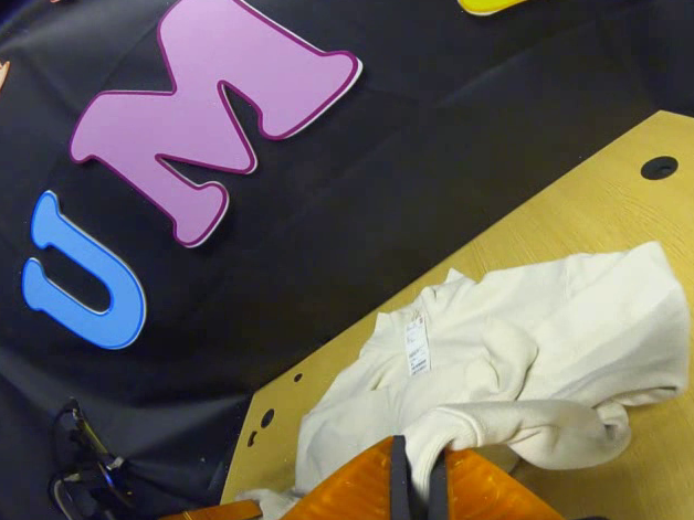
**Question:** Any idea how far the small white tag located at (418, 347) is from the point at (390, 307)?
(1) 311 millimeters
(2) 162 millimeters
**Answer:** (2) 162 millimeters

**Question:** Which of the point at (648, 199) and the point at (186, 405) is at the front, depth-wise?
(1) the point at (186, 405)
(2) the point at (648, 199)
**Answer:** (2) the point at (648, 199)

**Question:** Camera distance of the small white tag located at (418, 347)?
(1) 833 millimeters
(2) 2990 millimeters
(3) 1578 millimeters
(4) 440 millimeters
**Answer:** (4) 440 millimeters

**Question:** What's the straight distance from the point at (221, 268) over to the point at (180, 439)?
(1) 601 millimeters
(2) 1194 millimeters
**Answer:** (1) 601 millimeters

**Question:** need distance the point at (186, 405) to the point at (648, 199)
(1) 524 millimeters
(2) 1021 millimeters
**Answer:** (2) 1021 millimeters

